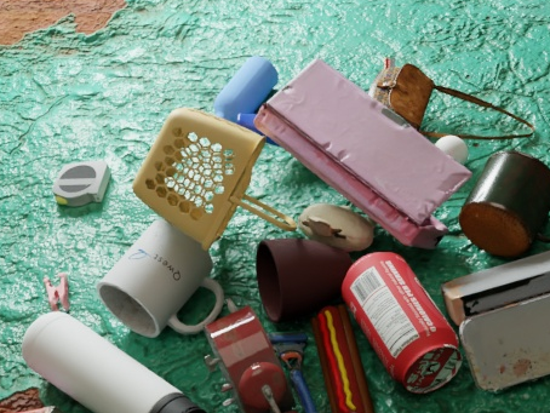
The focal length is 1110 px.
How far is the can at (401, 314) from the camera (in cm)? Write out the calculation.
Edge pixels: (358, 258), (443, 386)
True size ≈ 15.1 cm
Size in the image = √((443 − 358)² + (386 − 258)²) = 154 px
Distance = focal length × true size ÷ size in the image = 1110 × 15.1 ÷ 154 = 108.8 cm
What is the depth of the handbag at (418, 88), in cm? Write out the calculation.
Edge pixels: (384, 63), (532, 133)
True size ≈ 19.0 cm
Size in the image = √((532 − 384)² + (133 − 63)²) = 164 px
Distance = focal length × true size ÷ size in the image = 1110 × 19.0 ÷ 164 = 128.6 cm
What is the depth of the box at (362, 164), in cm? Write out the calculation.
Edge pixels: (269, 99), (446, 232)
True size ≈ 23.7 cm
Size in the image = √((446 − 269)² + (232 − 99)²) = 221 px
Distance = focal length × true size ÷ size in the image = 1110 × 23.7 ÷ 221 = 119.0 cm
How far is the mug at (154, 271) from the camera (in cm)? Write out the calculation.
Edge pixels: (193, 239), (119, 320)
True size ≈ 11.7 cm
Size in the image = √((193 − 119)² + (320 − 239)²) = 110 px
Distance = focal length × true size ÷ size in the image = 1110 × 11.7 ÷ 110 = 118.1 cm
